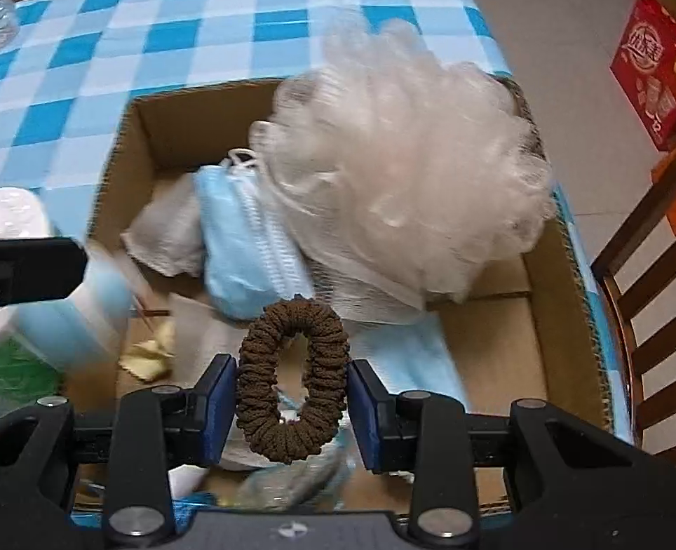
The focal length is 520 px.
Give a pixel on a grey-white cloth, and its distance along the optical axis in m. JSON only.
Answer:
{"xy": [163, 238], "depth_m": 0.291}

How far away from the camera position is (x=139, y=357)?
0.932ft

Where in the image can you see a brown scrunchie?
(293, 384)

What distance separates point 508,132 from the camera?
21.4 centimetres

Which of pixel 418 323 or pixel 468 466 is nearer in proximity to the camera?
pixel 468 466

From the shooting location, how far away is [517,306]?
0.986ft

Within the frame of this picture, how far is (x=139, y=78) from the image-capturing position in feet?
1.440

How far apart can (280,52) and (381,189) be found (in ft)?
0.976

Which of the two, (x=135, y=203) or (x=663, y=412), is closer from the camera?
(x=135, y=203)

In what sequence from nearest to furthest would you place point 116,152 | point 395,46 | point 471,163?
point 471,163 → point 395,46 → point 116,152

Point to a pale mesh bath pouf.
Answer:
[409, 160]

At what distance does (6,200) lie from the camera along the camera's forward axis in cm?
24.0

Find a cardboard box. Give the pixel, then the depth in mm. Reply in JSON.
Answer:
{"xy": [143, 118], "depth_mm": 319}

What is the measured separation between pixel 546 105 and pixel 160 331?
1.578 meters

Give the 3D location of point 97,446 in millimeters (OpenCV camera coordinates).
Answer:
(-43, 32, 85)

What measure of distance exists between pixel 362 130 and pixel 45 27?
0.514 m

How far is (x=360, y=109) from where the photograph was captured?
0.724 feet

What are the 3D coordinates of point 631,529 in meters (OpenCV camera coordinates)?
(0.038, 0.032, 0.053)

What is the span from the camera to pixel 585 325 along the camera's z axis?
9.25 inches

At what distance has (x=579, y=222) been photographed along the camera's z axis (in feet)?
4.270

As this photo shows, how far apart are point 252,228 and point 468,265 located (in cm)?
10.4
